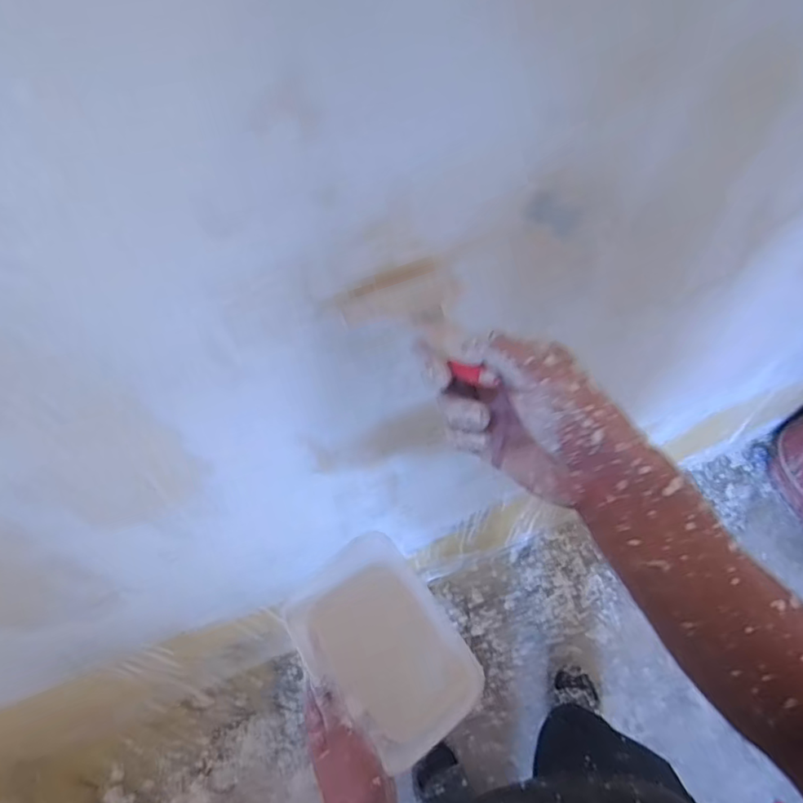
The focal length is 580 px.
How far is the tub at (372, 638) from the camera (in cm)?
52.2
